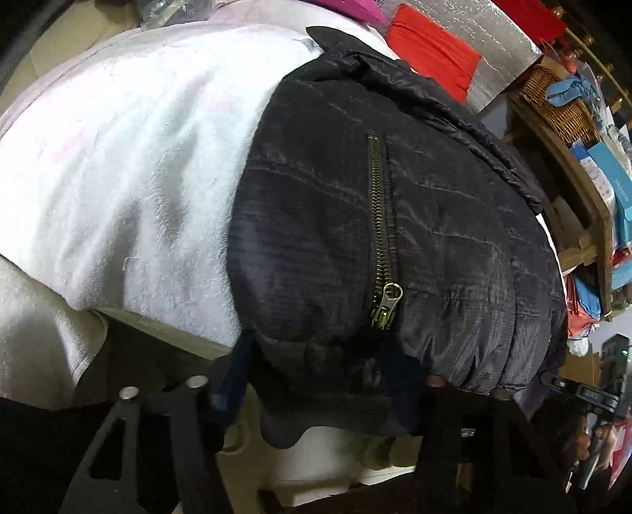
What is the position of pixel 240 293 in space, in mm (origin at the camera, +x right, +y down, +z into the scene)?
(-35, 10, 109)

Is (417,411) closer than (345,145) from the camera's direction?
Yes

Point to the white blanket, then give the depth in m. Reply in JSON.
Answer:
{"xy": [130, 165], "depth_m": 0.108}

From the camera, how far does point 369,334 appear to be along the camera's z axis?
115 mm

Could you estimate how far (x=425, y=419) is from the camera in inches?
2.42

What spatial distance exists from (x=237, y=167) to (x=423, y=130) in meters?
0.201

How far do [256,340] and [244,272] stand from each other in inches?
1.24

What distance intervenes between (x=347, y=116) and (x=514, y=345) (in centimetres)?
25.1

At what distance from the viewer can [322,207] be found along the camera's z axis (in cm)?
12.1

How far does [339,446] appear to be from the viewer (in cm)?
42.3

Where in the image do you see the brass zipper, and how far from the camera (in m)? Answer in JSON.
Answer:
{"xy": [383, 245], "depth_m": 0.127}

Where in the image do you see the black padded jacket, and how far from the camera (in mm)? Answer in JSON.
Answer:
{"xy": [395, 221], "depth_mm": 134}

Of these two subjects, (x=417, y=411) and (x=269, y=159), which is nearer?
(x=417, y=411)

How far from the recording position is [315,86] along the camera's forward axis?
0.156 metres

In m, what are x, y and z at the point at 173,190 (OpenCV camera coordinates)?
(-0.081, -0.046, 0.116)

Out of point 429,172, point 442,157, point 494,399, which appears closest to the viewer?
point 494,399

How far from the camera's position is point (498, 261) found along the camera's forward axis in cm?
16.3

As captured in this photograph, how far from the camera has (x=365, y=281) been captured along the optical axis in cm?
11.9

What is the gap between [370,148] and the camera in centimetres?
15.0

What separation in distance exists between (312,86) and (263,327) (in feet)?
0.596
